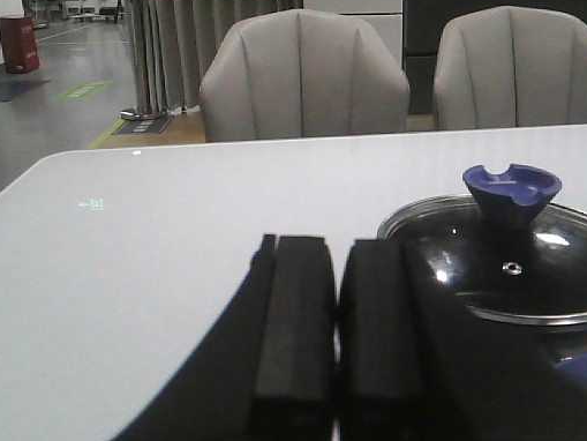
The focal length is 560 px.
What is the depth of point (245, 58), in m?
1.353
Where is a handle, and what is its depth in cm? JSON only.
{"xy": [511, 196], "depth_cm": 34.1}
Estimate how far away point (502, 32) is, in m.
1.424
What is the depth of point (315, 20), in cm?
141.9
